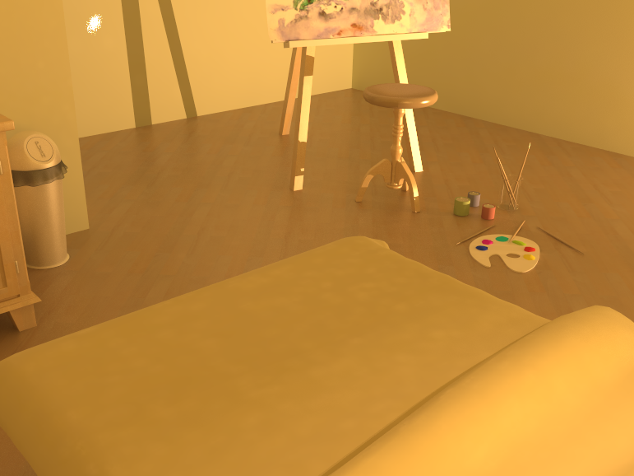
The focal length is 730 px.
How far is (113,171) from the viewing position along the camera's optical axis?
3.99 m

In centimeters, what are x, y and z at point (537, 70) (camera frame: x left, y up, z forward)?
(-141, 107, 475)

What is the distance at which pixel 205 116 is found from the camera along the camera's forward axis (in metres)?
5.12

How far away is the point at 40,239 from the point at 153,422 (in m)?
1.70

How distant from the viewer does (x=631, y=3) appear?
4205mm

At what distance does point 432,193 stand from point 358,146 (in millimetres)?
889

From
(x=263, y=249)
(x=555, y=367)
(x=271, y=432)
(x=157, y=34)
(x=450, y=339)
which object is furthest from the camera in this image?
(x=157, y=34)

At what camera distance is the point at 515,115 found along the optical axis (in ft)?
16.3

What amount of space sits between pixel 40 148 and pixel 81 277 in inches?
20.3

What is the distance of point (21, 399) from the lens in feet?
4.70

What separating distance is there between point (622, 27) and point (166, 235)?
9.54 ft

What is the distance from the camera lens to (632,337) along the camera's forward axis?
64.8 inches

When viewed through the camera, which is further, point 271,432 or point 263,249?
point 263,249

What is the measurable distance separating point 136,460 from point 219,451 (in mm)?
143

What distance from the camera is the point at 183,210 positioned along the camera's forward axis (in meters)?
3.48

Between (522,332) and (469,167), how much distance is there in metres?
2.59

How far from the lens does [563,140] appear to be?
4.72 m

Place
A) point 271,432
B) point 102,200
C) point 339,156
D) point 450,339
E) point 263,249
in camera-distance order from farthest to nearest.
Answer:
point 339,156, point 102,200, point 263,249, point 450,339, point 271,432

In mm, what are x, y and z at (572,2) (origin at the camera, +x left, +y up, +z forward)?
(-1536, 1416, 4461)

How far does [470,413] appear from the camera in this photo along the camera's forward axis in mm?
1309

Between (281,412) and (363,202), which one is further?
(363,202)

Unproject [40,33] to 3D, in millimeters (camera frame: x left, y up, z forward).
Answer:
(1086, 803, 2850)

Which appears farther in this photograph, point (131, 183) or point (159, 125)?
point (159, 125)
